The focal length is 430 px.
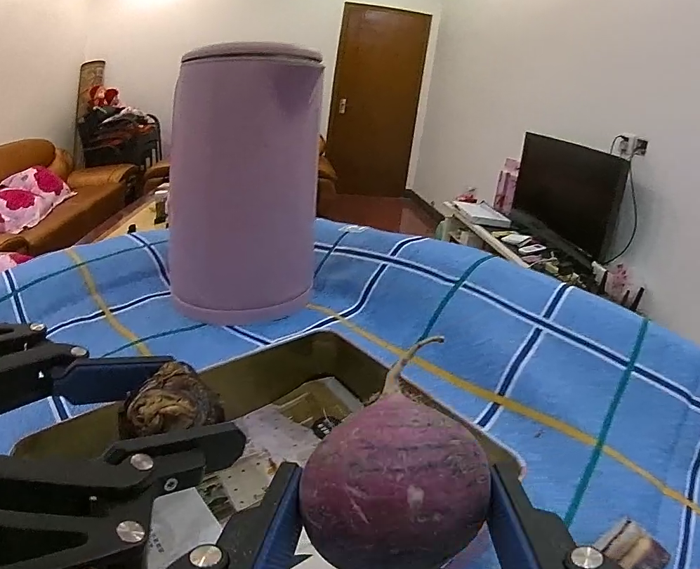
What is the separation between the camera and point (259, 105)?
0.293 meters

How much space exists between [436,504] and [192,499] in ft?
0.504

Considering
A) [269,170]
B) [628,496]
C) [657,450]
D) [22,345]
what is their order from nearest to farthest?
[22,345]
[628,496]
[657,450]
[269,170]

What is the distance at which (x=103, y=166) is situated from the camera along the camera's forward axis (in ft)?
11.112

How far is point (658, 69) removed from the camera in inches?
49.41

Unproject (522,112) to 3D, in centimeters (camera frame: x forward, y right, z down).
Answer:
(232.4, 99.8, -108.5)

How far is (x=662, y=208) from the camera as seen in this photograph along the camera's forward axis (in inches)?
51.14

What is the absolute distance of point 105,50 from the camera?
3404 mm

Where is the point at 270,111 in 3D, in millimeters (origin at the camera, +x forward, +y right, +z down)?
(298, -60, -129)

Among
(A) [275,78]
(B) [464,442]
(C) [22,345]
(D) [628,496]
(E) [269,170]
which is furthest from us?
(E) [269,170]

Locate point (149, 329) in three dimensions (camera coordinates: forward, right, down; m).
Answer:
(0.328, -0.166, 0.031)

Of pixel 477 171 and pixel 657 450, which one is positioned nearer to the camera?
pixel 657 450

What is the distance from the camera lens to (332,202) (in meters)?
3.648

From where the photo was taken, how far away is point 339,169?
4295 millimetres

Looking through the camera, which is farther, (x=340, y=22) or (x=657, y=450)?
(x=340, y=22)

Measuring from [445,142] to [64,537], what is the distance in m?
3.816

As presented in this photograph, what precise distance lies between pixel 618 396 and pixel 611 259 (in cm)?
156.7

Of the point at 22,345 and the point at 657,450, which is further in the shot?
the point at 657,450

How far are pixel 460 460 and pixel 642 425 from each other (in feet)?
0.754

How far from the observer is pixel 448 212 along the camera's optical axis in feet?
7.964

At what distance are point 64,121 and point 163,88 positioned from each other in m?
1.038

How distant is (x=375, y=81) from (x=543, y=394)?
4285 mm

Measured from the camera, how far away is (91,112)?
3.267 meters
